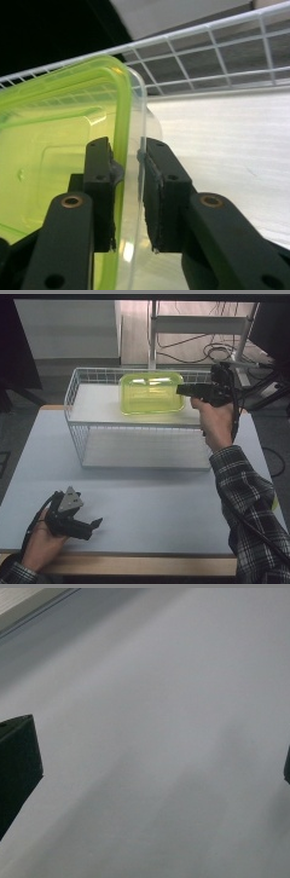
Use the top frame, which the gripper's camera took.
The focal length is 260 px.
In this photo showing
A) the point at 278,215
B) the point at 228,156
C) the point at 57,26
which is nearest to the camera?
the point at 278,215

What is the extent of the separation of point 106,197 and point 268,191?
9.3cm

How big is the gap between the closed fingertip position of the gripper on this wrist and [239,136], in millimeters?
81

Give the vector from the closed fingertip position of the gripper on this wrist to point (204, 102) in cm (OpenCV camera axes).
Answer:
(5.0, -3.6, 7.7)

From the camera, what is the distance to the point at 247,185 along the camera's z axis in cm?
14.4

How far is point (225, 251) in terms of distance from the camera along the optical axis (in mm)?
55

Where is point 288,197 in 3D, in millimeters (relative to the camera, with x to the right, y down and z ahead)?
(65, 24, 133)

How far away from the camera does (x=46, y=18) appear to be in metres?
1.264

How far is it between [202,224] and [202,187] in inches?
3.55

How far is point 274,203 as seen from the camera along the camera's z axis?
5.25 inches

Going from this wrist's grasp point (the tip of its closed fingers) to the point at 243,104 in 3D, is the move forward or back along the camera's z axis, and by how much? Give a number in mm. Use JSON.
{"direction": "forward", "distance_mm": 61}

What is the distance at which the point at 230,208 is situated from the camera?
0.070 meters

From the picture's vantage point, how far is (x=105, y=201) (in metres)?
0.076

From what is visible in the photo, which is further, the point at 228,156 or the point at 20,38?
the point at 20,38

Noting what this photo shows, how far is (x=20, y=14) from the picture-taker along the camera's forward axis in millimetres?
1174

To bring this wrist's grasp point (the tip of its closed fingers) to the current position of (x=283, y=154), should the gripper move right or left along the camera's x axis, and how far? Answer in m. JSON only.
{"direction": "right", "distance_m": 0.078}

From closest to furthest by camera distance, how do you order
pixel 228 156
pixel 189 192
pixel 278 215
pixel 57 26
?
1. pixel 189 192
2. pixel 278 215
3. pixel 228 156
4. pixel 57 26

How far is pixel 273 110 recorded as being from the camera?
162 mm

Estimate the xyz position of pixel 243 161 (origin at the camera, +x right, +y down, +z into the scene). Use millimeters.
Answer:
(52, 9, 152)

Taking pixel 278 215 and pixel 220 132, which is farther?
pixel 220 132

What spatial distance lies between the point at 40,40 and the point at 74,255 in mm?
1448

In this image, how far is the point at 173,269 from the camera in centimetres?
13.4

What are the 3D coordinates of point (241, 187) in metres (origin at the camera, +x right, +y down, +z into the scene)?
(0.048, 0.022, 0.144)

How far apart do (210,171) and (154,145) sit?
0.221 ft

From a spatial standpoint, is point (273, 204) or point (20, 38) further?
point (20, 38)

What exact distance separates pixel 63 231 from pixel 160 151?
0.047 meters
